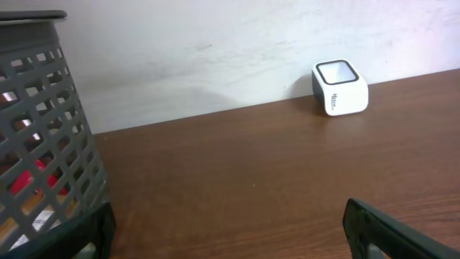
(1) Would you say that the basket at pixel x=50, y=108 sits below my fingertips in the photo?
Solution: No.
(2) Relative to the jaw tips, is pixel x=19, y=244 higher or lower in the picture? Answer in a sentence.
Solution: Pixel x=19, y=244 is lower in the picture.
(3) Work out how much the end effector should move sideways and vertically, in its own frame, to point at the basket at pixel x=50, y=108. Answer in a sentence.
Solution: You'd move 20.4 centimetres left and 2.1 centimetres down.
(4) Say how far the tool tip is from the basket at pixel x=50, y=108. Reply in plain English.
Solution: Distance from the fingertips to the basket at pixel x=50, y=108: 27.0 centimetres.
